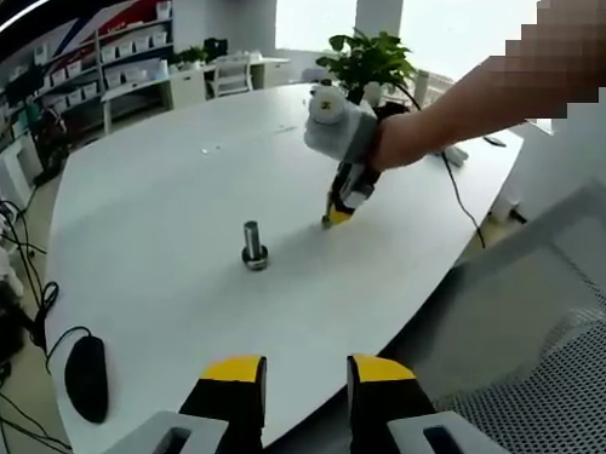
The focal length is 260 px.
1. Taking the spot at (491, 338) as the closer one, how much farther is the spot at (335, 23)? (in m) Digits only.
2.532
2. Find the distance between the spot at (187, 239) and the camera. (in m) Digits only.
0.383
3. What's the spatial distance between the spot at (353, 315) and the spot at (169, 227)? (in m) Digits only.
0.332
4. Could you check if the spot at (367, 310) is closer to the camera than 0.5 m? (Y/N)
Y
